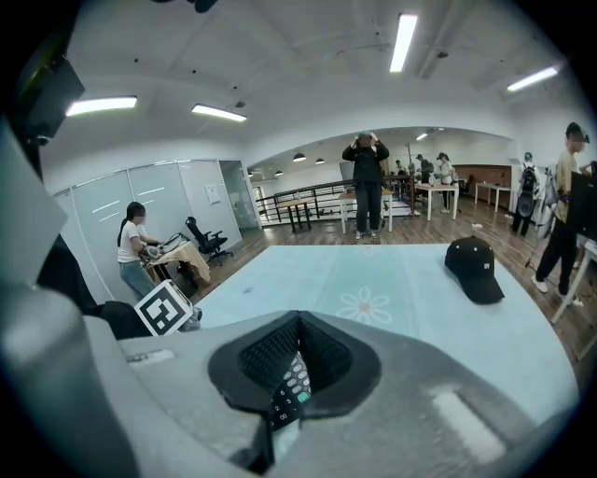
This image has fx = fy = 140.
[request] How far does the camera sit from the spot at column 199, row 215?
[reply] around 2.80 meters
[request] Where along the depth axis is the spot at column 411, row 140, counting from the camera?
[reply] around 4.04 meters
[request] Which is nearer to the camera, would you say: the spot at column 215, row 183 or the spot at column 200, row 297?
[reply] the spot at column 200, row 297
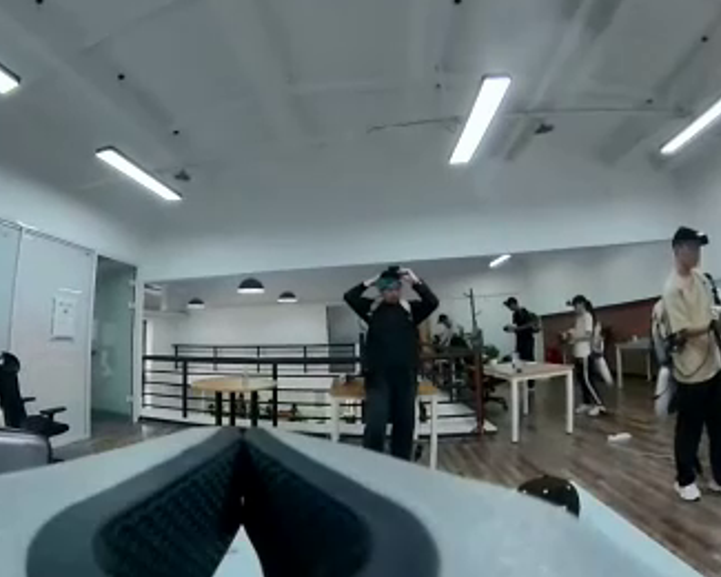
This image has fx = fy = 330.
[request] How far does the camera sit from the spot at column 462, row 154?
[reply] around 2.98 meters
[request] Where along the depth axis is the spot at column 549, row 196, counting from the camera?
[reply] around 4.44 meters
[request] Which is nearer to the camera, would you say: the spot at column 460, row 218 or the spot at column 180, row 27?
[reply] the spot at column 180, row 27
